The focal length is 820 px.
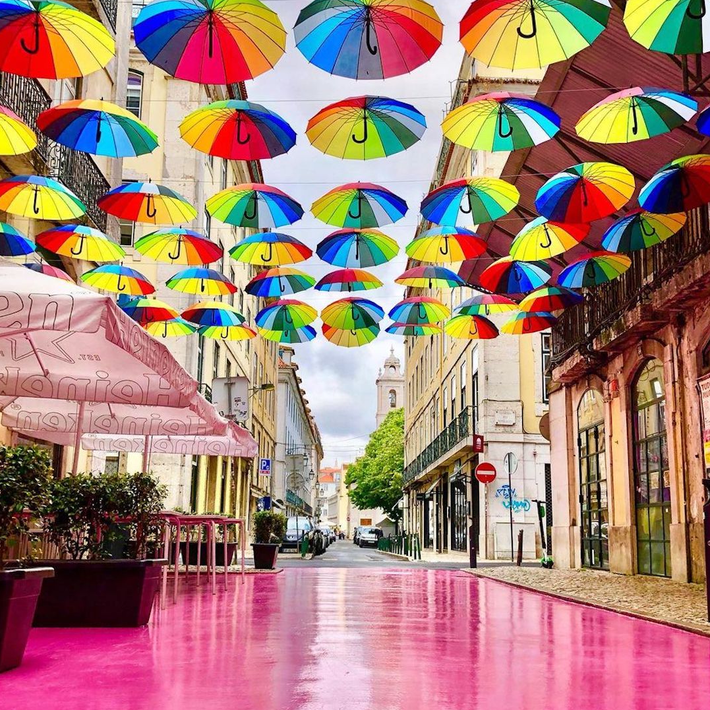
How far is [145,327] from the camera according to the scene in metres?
16.6

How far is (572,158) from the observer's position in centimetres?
1642

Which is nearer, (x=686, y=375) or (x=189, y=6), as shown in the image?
(x=189, y=6)

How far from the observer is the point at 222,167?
32.0m

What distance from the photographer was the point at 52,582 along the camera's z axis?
674 centimetres

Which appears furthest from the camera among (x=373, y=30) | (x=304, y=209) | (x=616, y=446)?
(x=616, y=446)

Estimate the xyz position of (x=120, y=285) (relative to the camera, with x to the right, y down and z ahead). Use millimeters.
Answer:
(-3874, -1145, 13683)

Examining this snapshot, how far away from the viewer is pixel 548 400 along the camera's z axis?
2303 cm

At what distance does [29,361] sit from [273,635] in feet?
13.6

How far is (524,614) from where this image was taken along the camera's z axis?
9152mm

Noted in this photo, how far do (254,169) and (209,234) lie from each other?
10.0m

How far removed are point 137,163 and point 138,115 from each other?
208cm

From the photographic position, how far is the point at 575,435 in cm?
2064

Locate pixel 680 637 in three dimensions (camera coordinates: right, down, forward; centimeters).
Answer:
(285, 247, 715)

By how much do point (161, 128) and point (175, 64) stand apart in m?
20.8

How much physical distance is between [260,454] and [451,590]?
39.2 m

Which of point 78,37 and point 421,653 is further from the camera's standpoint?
point 78,37

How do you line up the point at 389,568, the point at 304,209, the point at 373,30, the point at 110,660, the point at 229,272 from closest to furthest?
the point at 110,660, the point at 373,30, the point at 304,209, the point at 389,568, the point at 229,272

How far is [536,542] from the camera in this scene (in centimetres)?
2881

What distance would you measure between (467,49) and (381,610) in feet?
19.6

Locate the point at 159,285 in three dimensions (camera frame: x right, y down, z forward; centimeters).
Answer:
(-620, -222, 2628)

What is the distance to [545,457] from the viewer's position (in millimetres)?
29920

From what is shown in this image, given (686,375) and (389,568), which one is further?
(389,568)
